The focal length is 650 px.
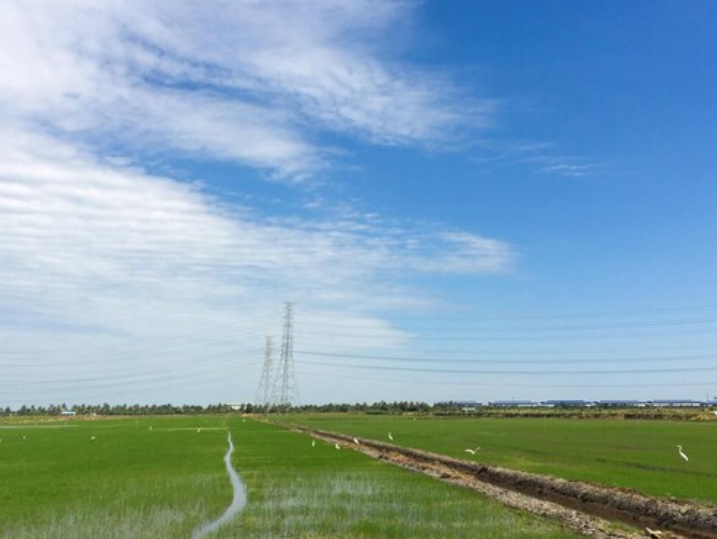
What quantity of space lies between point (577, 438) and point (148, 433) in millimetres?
43512

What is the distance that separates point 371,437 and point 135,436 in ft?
76.6

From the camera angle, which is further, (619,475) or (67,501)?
(619,475)

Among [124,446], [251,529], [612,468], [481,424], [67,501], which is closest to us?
[251,529]

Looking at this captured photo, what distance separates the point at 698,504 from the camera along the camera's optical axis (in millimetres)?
18661

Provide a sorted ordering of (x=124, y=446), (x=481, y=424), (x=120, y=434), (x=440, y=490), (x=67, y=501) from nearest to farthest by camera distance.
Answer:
(x=67, y=501), (x=440, y=490), (x=124, y=446), (x=120, y=434), (x=481, y=424)

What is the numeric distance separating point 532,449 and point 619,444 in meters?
6.93

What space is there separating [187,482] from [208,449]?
1990 centimetres

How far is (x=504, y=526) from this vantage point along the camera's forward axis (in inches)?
671

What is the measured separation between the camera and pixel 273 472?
29.8 m

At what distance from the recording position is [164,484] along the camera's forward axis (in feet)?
81.6

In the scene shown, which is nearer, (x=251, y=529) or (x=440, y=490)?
(x=251, y=529)

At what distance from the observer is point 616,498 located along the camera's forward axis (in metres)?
20.6

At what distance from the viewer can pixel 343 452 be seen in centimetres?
4314

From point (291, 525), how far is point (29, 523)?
21.6 feet

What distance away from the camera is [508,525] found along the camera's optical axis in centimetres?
1726

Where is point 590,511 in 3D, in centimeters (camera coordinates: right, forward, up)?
(708, 2034, -742)

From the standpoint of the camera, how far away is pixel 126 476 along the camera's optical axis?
90.1 feet

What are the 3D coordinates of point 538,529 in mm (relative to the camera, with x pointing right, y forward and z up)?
(4520, 16771, -6563)

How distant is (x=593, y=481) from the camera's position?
23843mm

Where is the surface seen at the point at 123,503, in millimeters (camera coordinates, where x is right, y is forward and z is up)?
(-7146, 19896, -7108)

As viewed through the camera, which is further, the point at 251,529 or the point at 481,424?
the point at 481,424

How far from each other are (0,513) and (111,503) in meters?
3.05
